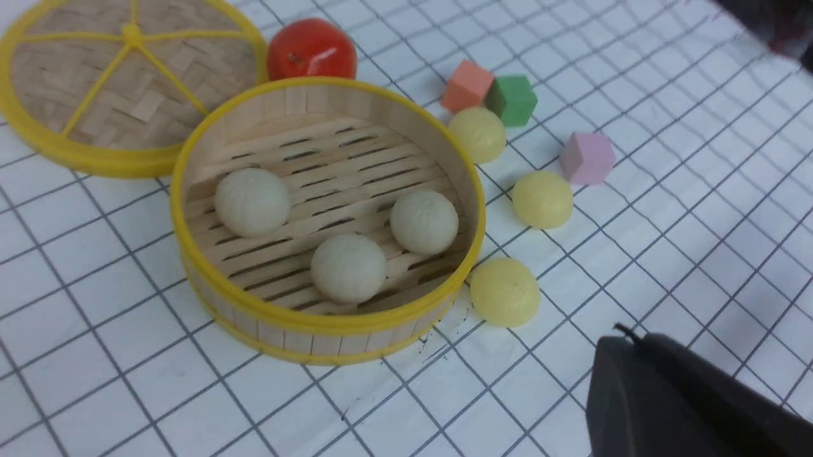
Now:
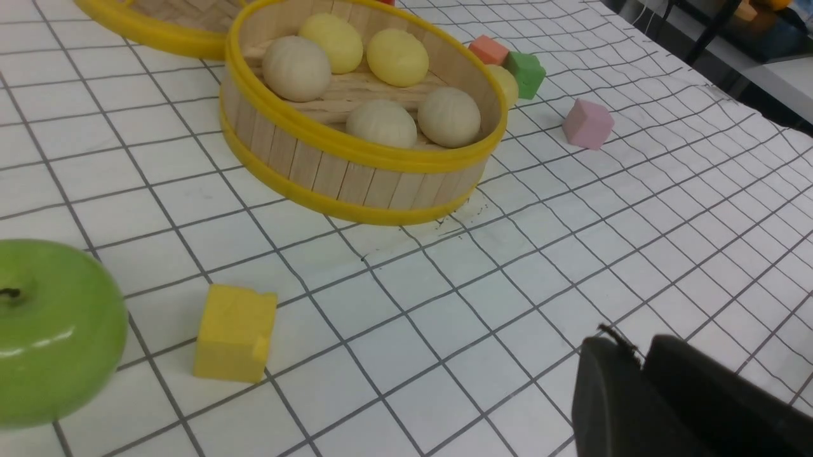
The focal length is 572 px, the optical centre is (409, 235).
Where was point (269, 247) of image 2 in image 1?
[247, 425]
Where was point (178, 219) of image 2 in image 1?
[155, 410]
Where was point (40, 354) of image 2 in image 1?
out of view
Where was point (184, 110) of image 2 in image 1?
[146, 258]
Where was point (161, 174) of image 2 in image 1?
[132, 355]
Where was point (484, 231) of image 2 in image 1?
[471, 342]
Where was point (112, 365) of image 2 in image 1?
out of view
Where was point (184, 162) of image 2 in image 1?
[153, 332]
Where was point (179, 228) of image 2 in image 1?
[157, 423]
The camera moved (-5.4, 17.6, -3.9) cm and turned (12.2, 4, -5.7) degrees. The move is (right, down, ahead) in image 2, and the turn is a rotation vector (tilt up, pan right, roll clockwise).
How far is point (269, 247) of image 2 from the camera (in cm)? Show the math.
Match in image 1: (247, 425)
Lens distortion: small
Corrected for the turn = (247, 425) rotated by (-12.2, -4, 5.7) degrees = (157, 558)
Parallax in y = 558 − 247 = 311 px
Pixels from centre = 558 − 235 = 323 px
Depth = (focal length × move down − pixels from centre × move ahead) / parallax = (572 × 17.6 − 323 × (-3.9)) / 311 = (10067.2 − (-1259.7)) / 311 = 11326.9 / 311 = 36.4 cm
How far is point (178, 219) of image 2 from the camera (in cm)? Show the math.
Match in image 1: (155, 410)
Lens distortion: small
Corrected for the turn = (155, 410) rotated by (-12.2, -4, 5.7) degrees = (54, 531)
Parallax in y = 531 − 219 = 312 px
Pixels from centre = 531 − 235 = 296 px
Depth = (focal length × move down − pixels from centre × move ahead) / parallax = (572 × 17.6 − 296 × (-3.9)) / 312 = (10067.2 − (-1154.4)) / 312 = 11221.6 / 312 = 36.0 cm
